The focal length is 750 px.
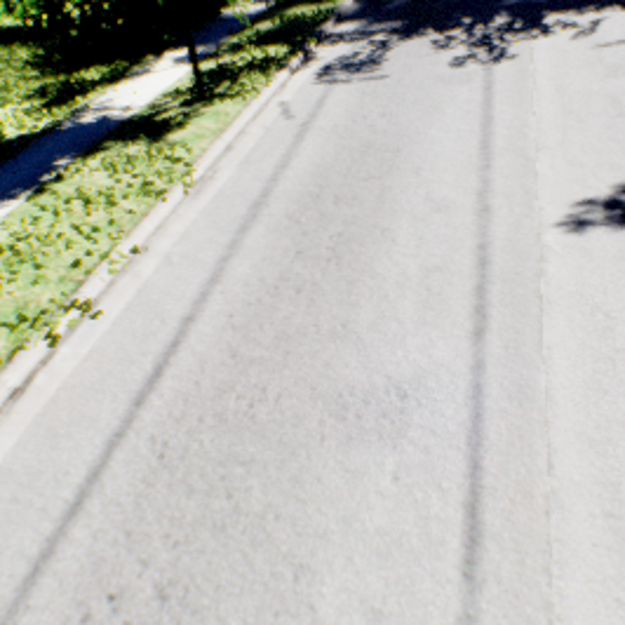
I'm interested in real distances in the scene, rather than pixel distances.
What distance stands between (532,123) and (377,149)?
7.19ft

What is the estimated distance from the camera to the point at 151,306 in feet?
25.0

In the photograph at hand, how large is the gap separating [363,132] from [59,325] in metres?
5.15

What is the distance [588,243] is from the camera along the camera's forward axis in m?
7.12

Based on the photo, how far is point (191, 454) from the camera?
5.78m

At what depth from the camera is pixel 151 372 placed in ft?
22.0

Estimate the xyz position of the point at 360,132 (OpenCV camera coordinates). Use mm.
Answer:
(730, -2619, 10610)

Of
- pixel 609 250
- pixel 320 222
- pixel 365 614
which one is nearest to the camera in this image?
pixel 365 614

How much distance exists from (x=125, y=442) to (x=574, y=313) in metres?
3.74

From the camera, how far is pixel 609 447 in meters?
4.99

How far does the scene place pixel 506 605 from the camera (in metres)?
4.26

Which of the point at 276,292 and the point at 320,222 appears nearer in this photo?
the point at 276,292

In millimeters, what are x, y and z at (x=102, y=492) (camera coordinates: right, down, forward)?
(-1402, 1202, 5658)

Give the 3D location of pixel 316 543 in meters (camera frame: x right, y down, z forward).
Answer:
(0.06, 1.40, 4.88)

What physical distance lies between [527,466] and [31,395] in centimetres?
414

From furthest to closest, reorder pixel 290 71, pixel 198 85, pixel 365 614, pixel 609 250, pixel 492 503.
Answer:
pixel 290 71 → pixel 198 85 → pixel 609 250 → pixel 492 503 → pixel 365 614

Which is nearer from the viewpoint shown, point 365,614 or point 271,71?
point 365,614

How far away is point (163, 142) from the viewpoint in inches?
441

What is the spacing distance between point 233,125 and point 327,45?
475cm

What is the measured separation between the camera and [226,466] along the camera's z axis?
5601 mm

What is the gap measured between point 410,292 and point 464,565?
117 inches

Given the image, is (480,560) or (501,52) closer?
(480,560)

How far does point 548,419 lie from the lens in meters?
5.31
